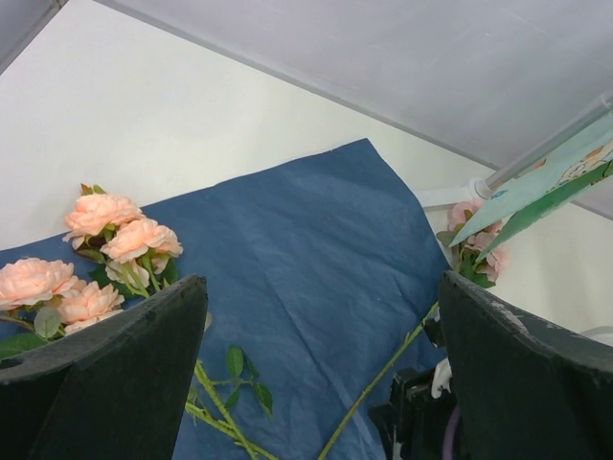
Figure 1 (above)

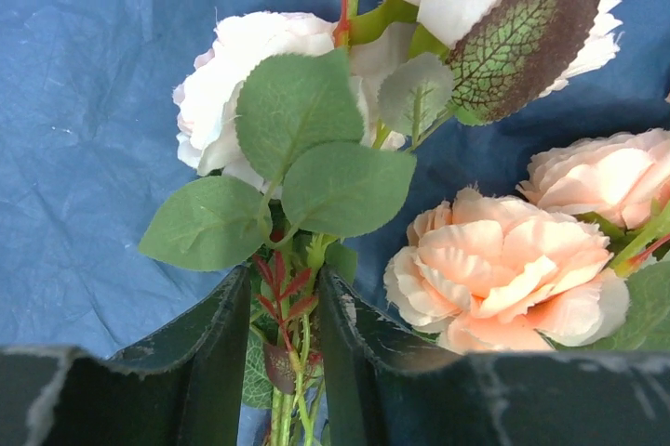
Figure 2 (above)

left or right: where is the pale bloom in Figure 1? left
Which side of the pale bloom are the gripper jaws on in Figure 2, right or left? left
